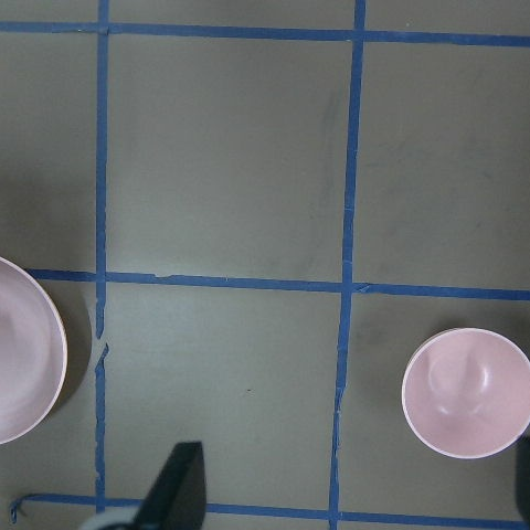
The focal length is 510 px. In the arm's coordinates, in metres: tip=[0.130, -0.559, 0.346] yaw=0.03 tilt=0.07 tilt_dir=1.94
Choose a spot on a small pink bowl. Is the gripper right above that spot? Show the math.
Small pink bowl: pixel (469, 387)
Going straight down, the gripper lands at: (342, 310)
Error right in the image ~ 0.125 m
Error up in the image ~ -0.079 m
Image right, in the arm's axes = (cos(yaw), sin(yaw)) = (cos(0.03), sin(0.03)) = (1.000, 0.030)
Image up, in the arm's axes = (-sin(yaw), cos(yaw)) = (-0.030, 1.000)
Move = error right * image right + error up * image up = 0.125 * (1.000, 0.030) + (-0.079) * (-0.030, 1.000) = (0.127, -0.075) m
Target = tip + move = (0.130, -0.559) + (0.127, -0.075) = (0.257, -0.634) m
Length of the move = sqrt(0.127**2 + (-0.075)**2) = 0.147 m
Lined up (within 0.02 m)? 0.147 >= 0.02, so no
